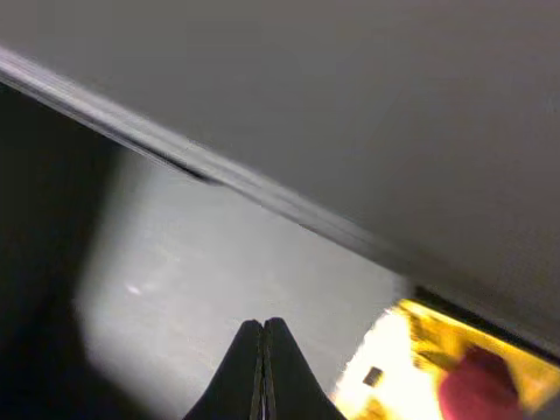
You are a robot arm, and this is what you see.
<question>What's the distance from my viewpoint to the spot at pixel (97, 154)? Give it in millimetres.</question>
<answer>Depth: 171 millimetres.</answer>
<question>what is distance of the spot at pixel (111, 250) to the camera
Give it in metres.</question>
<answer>The depth is 0.179 metres.</answer>
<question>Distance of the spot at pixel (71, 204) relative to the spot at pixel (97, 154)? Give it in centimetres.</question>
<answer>Roughly 2.9 centimetres in a straight line.</answer>
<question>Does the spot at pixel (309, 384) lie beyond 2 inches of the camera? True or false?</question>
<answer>true</answer>
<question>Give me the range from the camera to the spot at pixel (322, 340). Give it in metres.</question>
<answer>Approximately 0.162 metres.</answer>
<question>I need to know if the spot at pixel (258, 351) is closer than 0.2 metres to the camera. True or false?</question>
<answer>true</answer>
